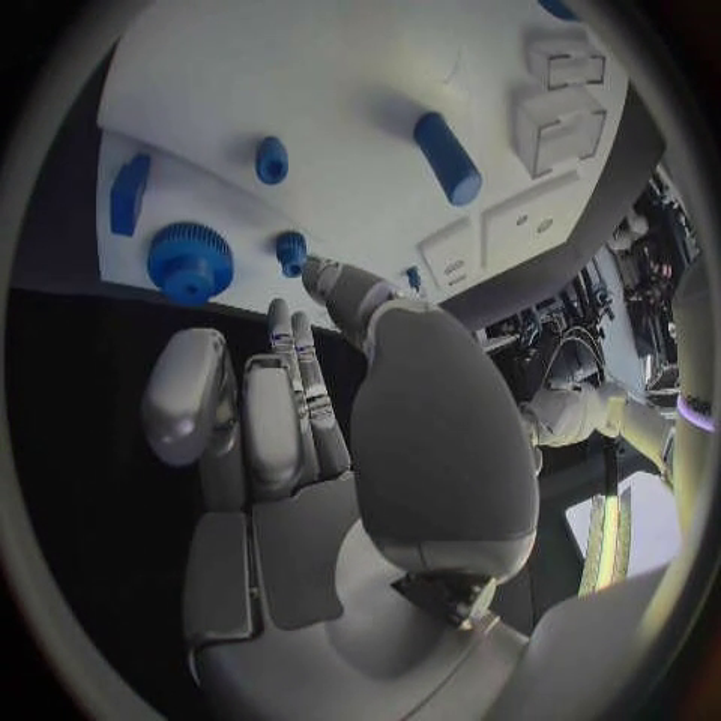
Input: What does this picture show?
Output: A grey robotic hand is reaching towards a white board fitted with several blue parts, with cables and equipment in the background.
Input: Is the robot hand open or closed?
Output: The hand is partly open, with its thumb and fingers apart.
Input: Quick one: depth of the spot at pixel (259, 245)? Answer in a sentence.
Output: I'd say 12.5 centimeters.
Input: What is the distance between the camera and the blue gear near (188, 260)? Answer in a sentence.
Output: I'd estimate 9.4 centimeters.
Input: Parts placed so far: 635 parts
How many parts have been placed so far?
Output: 635 parts have been placed so far.
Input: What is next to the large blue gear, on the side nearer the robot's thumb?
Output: A smaller blue ridged knob is next to it.
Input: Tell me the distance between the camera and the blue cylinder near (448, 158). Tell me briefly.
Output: 6.1 centimeters.
